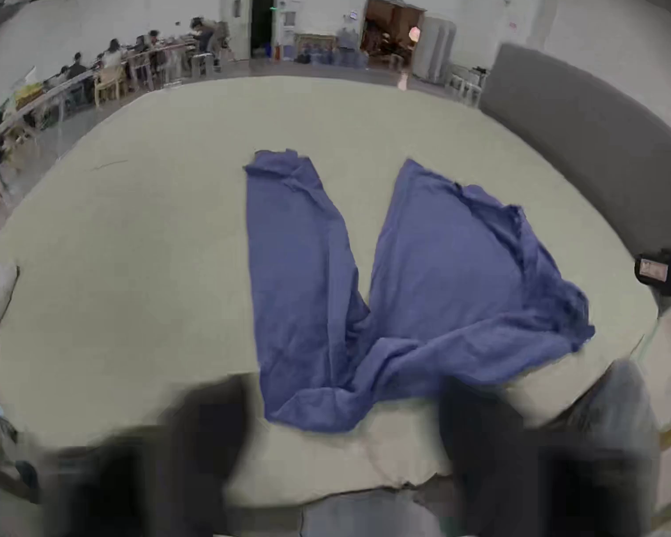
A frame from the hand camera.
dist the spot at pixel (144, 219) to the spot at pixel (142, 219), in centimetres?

0.3 cm.

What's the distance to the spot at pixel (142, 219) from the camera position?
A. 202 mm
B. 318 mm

B. 318 mm

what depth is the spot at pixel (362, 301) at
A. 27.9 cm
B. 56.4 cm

A. 27.9 cm

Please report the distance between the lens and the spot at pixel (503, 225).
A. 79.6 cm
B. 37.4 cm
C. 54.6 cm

B. 37.4 cm

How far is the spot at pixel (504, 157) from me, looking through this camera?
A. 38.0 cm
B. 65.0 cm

B. 65.0 cm

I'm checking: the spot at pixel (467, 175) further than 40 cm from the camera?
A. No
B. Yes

B. Yes

